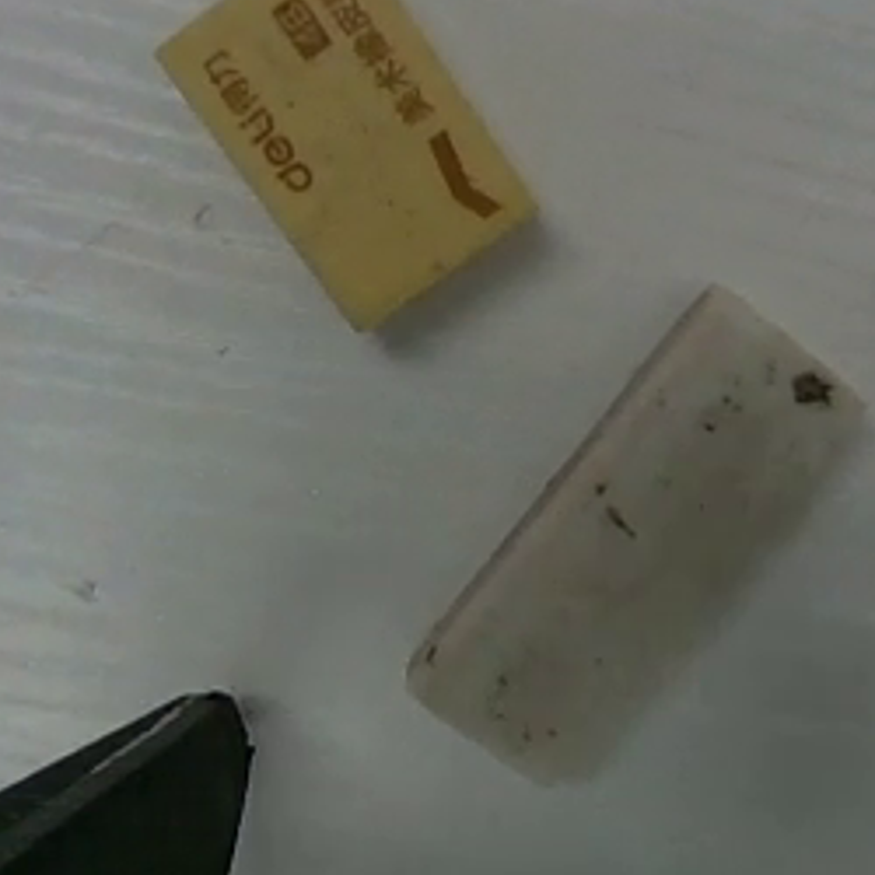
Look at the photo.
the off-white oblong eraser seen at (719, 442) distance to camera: 14.4 centimetres
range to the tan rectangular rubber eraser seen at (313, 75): 12.9 centimetres
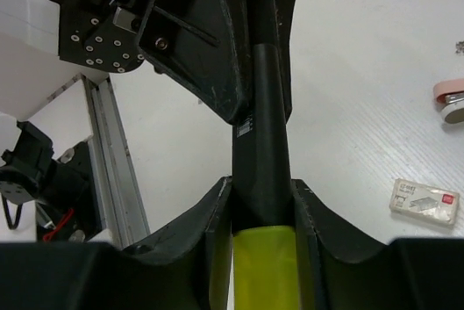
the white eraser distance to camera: 30.8 centimetres
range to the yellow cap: 10.8 centimetres
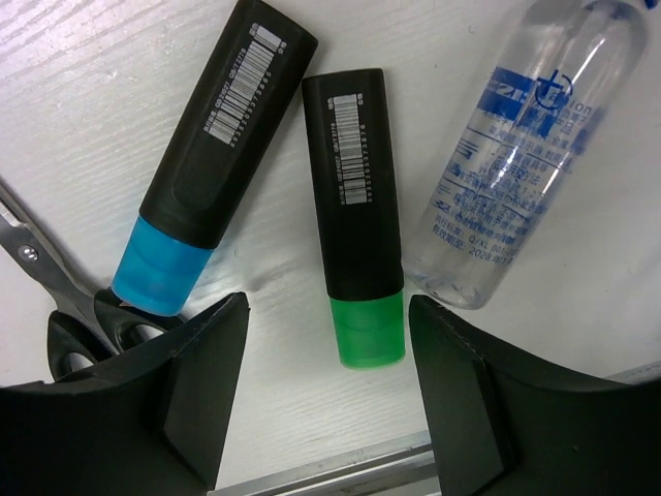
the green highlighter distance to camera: 11.2 centimetres
